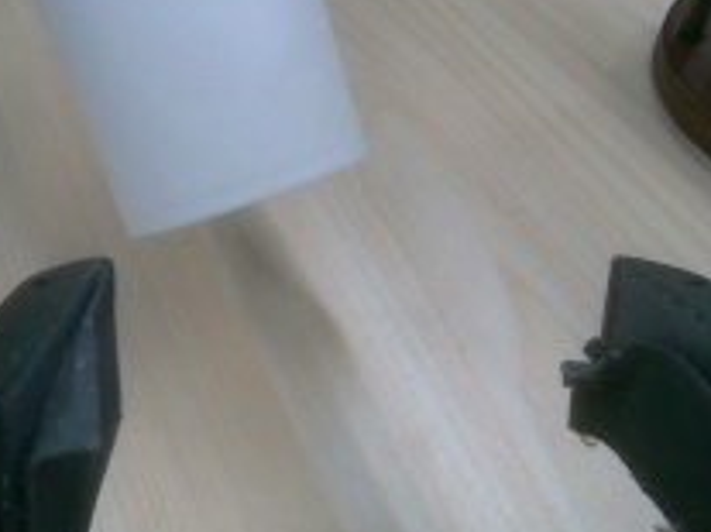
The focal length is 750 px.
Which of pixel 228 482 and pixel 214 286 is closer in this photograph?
pixel 228 482

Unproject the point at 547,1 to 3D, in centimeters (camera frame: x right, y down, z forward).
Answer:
(6.8, -9.4, 27.1)

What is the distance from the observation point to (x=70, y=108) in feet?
0.767

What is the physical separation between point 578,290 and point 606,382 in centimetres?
10.6

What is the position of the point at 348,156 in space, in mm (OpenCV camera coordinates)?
(-2, -21, 143)

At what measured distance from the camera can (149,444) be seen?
0.169 m

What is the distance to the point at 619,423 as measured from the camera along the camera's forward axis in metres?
0.094

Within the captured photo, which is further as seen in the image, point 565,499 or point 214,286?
point 214,286

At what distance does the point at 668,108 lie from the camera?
9.31 inches

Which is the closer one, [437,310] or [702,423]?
[702,423]

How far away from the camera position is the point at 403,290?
19.6 cm

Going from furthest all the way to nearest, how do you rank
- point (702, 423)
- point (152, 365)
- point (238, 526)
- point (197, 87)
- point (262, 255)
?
point (262, 255) → point (152, 365) → point (238, 526) → point (197, 87) → point (702, 423)

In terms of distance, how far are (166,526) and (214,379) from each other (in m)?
0.036

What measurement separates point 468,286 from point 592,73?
0.318 feet

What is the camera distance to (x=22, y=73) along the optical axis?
243 millimetres

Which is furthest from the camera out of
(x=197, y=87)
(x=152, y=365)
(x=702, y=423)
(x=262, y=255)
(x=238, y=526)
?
(x=262, y=255)

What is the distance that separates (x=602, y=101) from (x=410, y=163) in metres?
0.067

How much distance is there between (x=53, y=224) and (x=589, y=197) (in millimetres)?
152

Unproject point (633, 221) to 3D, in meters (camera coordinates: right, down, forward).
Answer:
(0.075, -0.012, 0.211)

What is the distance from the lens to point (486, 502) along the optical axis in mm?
164

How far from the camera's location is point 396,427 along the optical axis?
173mm

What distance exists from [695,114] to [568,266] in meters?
0.066

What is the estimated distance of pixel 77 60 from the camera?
0.132 meters
